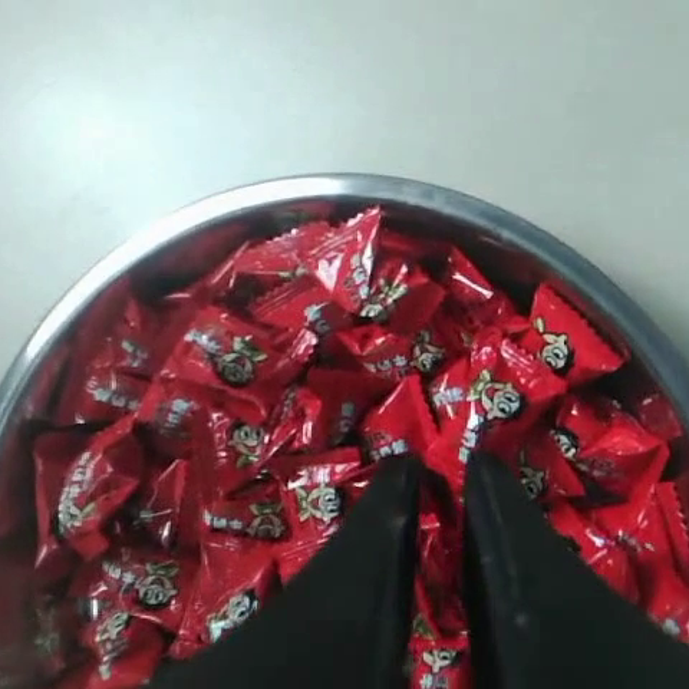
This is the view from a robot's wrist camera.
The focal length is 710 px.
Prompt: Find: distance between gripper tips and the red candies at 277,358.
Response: Around 10.1 centimetres to the red candies at 277,358.

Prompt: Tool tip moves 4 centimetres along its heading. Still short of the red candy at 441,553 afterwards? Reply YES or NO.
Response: YES

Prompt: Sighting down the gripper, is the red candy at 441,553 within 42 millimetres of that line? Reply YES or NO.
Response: NO

